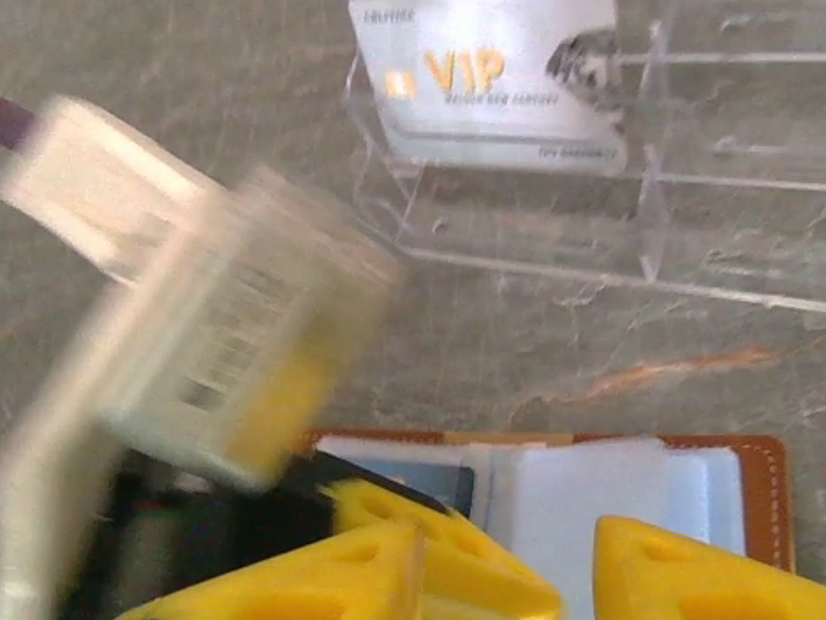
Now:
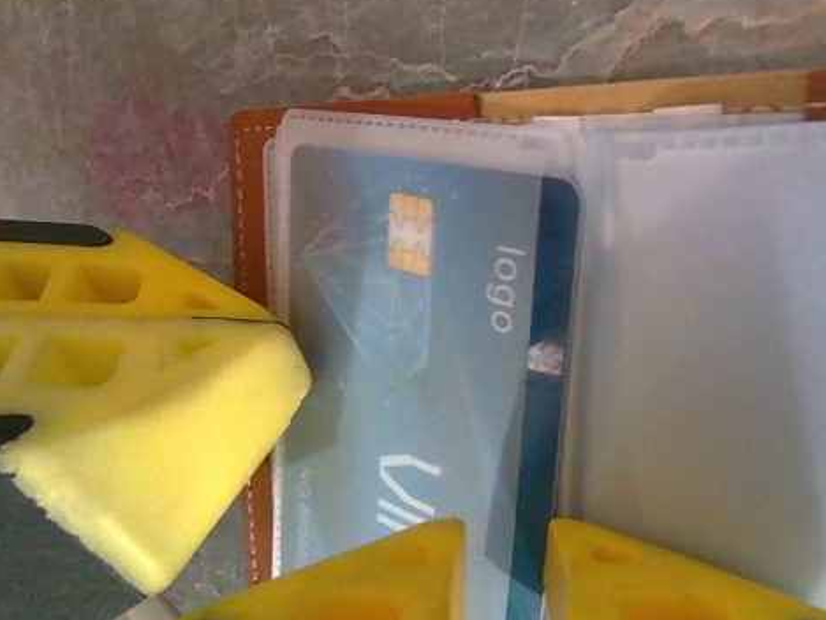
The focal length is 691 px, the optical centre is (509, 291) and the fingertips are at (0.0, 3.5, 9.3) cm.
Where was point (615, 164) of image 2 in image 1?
[506, 463]
